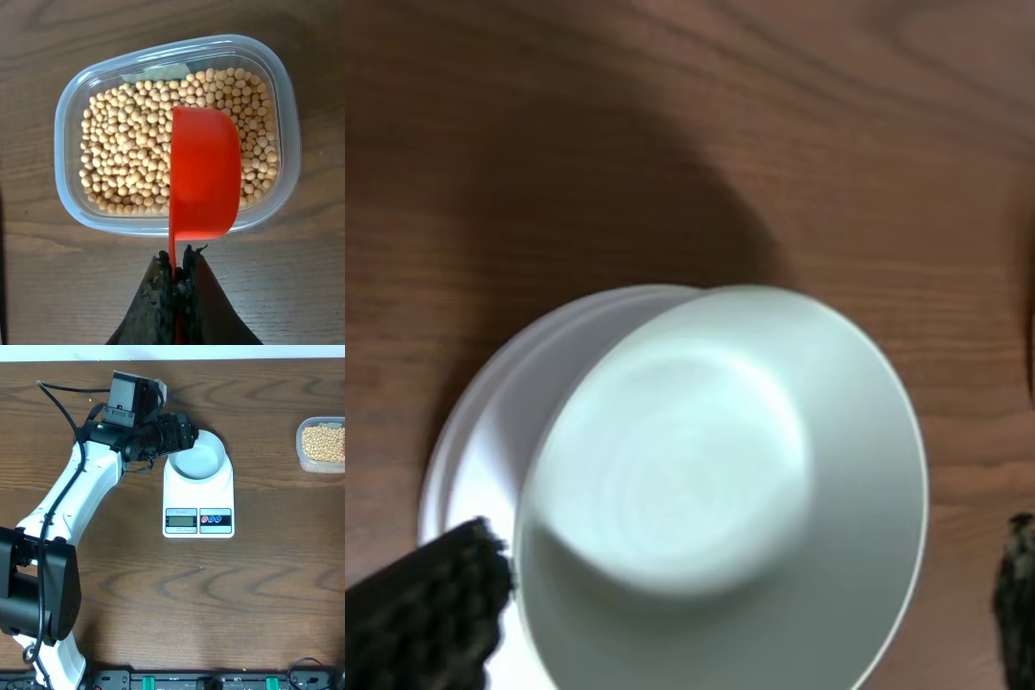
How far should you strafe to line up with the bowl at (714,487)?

Left 1.4 cm

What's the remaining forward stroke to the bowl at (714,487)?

About 8.9 cm

